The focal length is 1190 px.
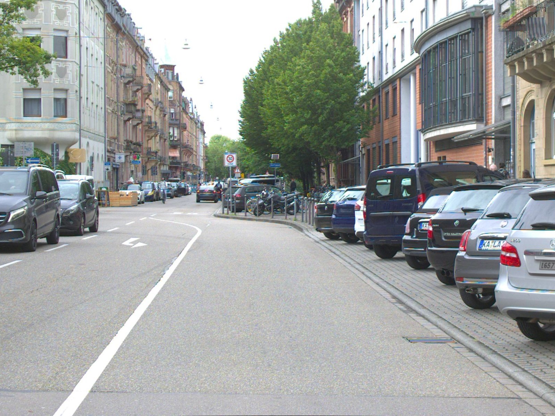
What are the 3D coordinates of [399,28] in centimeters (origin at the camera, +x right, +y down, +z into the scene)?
(723, -1055, 7039)

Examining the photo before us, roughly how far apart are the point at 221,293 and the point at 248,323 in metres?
3.59

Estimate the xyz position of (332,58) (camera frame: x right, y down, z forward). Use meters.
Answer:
(3.19, -8.68, 69.54)

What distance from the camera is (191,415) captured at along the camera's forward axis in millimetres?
7988

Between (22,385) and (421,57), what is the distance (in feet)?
179

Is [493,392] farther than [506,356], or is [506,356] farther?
[506,356]

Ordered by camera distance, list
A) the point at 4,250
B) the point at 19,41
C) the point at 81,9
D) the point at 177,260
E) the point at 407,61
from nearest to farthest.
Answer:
the point at 177,260, the point at 4,250, the point at 19,41, the point at 407,61, the point at 81,9

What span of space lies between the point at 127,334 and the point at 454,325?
3.68 meters

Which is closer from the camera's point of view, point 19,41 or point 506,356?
point 506,356

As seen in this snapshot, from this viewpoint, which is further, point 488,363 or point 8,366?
point 488,363

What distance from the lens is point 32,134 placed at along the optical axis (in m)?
72.8

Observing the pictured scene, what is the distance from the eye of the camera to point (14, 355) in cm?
1063

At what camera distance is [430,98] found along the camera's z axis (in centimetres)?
5919

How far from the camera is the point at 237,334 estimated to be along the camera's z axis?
12233 millimetres

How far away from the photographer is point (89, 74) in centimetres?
7580

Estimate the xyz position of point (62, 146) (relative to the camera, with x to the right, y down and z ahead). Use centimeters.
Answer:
(-1334, -383, 7380)

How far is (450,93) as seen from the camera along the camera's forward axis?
4693cm

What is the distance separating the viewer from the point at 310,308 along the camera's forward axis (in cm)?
1501

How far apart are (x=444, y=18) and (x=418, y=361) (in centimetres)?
4579

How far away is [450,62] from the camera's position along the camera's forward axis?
154ft

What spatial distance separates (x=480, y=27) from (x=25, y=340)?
3383 centimetres

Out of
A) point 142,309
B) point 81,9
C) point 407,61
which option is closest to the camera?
point 142,309

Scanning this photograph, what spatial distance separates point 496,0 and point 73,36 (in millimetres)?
39979
